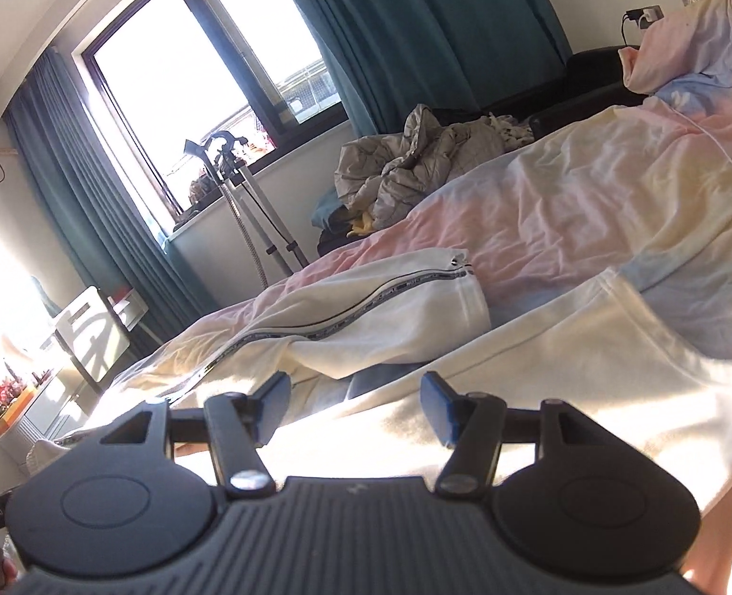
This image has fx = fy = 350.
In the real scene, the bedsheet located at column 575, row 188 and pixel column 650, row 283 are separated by 9 inches, point to point.
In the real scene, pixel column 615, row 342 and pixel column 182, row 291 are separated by 78 inches, point to point.
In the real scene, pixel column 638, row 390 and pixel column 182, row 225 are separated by 80 inches, point to point.
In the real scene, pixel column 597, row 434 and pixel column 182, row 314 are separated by 83 inches, point to point.
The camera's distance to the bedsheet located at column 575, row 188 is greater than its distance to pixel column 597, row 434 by 15 inches.
